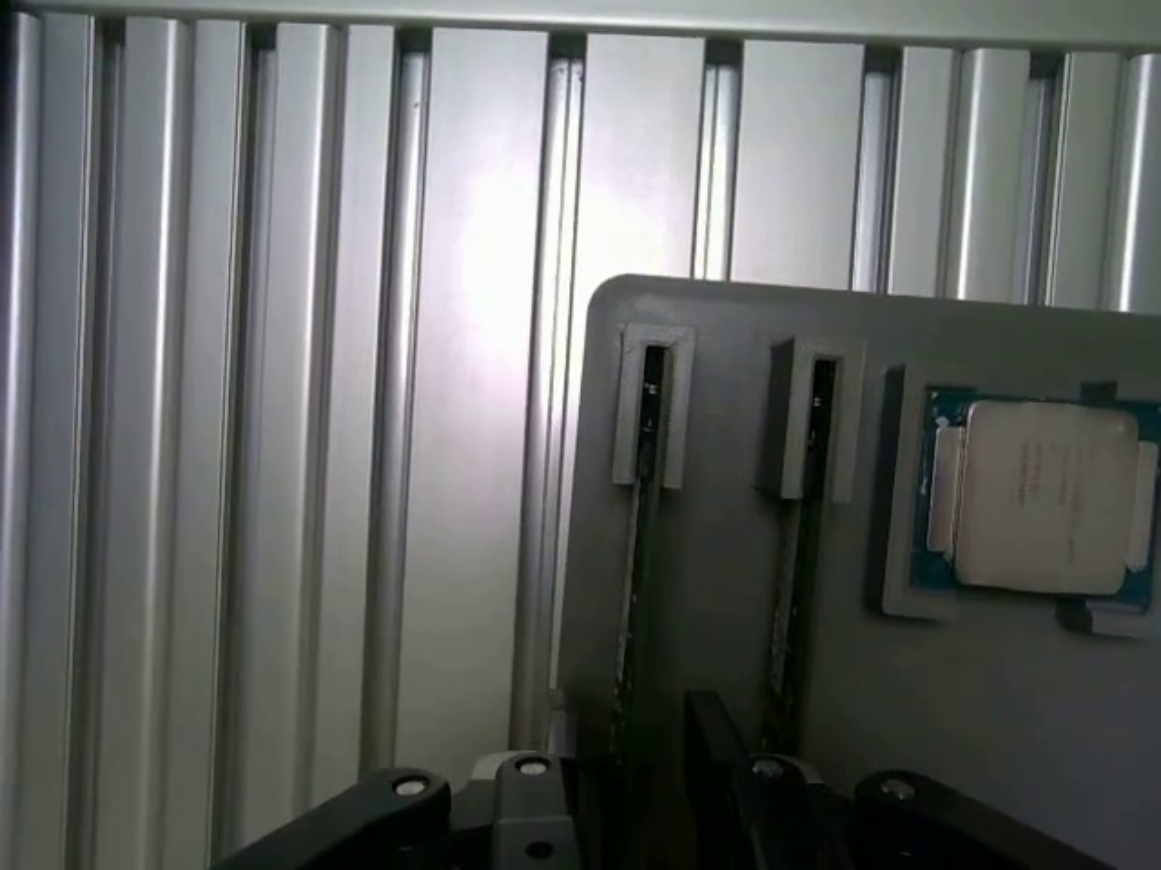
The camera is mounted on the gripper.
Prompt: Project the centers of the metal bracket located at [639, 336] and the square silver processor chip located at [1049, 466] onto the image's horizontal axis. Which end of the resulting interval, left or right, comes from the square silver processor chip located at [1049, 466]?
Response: right

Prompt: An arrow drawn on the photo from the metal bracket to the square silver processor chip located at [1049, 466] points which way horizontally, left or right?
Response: right

